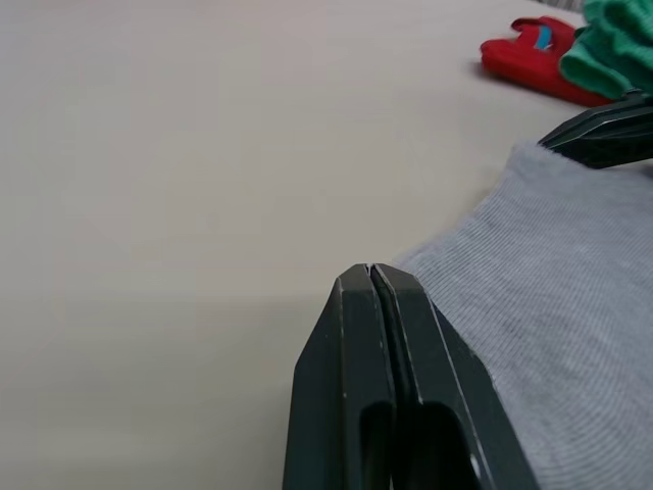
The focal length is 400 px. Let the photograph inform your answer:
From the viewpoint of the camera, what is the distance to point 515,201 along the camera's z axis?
6.35 inches

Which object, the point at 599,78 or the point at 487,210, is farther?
the point at 599,78

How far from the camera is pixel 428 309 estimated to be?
70mm

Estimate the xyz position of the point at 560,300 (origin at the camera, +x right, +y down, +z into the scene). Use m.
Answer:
(0.067, 0.016, 0.114)

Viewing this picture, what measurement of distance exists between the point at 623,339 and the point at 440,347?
0.078m

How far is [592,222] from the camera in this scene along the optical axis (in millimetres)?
160

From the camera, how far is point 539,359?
0.099 m

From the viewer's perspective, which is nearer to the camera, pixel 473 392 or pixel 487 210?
pixel 473 392

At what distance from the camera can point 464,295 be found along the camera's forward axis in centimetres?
11.2

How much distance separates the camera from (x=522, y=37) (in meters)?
0.376

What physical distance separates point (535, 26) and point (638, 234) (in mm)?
331

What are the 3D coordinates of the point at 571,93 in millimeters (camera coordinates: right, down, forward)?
(194, -119, 312)

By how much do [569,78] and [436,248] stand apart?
272 mm

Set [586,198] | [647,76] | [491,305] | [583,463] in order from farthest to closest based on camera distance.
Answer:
[647,76], [586,198], [491,305], [583,463]

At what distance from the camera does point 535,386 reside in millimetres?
93

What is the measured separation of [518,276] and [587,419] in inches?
1.78

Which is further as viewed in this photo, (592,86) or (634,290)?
(592,86)

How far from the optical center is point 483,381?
60mm

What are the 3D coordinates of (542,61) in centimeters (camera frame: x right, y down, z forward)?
(18.0, -15.2, 33.0)

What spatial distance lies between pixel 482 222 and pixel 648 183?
12.4cm

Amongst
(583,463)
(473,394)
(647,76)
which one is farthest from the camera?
(647,76)

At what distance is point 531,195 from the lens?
168 millimetres

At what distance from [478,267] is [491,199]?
0.047m
